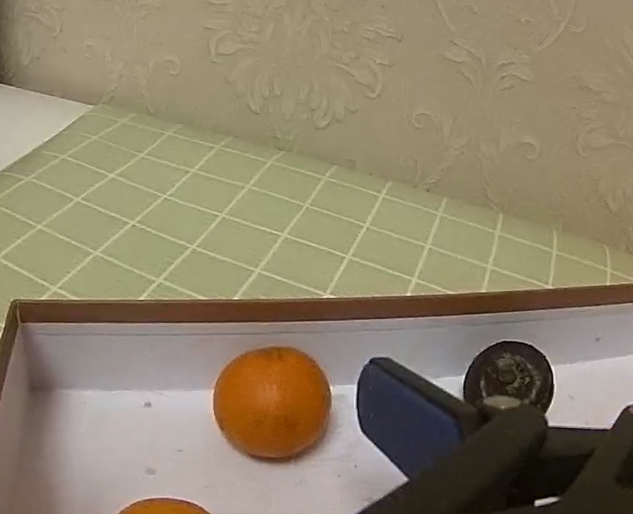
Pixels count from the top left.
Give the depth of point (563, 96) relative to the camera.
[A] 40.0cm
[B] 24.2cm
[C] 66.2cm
[A]
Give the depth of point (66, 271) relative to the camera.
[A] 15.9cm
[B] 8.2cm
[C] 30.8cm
[C]
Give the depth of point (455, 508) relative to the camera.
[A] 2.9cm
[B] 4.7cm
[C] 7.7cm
[C]
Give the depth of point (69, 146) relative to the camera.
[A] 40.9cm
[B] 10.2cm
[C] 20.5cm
[A]
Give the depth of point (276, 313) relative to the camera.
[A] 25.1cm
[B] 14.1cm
[A]
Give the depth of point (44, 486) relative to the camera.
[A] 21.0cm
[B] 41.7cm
[A]
